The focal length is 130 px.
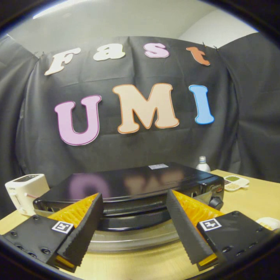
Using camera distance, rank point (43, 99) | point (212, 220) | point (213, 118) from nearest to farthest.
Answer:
point (212, 220)
point (43, 99)
point (213, 118)

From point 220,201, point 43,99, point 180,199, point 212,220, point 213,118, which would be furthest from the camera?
point 213,118

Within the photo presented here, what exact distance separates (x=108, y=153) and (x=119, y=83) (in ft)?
1.522

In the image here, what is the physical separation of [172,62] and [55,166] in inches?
43.56

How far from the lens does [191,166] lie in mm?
735

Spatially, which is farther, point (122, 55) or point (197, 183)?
point (122, 55)

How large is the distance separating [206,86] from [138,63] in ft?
1.669

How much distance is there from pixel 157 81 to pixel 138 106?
0.232m

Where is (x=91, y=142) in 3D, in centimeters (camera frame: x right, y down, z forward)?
(-26.0, 1.4, 65.0)

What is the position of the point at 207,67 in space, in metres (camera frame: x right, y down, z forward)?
(0.561, -0.695, 0.774)

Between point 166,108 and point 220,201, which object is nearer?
point 220,201

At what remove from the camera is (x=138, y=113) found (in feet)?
2.244

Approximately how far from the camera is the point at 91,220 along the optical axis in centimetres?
8.4

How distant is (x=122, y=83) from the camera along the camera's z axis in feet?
2.217

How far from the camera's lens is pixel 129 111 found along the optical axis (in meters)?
0.677

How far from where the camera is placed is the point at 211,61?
2.563 ft

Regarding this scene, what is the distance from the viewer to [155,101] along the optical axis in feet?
2.296

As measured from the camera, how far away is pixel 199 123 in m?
0.746

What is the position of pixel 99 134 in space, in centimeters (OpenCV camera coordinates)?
(-21.5, -3.8, 65.6)

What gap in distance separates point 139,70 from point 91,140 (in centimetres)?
56.8

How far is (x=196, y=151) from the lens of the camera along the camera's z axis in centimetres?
74.5

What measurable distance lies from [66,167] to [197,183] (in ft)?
2.264
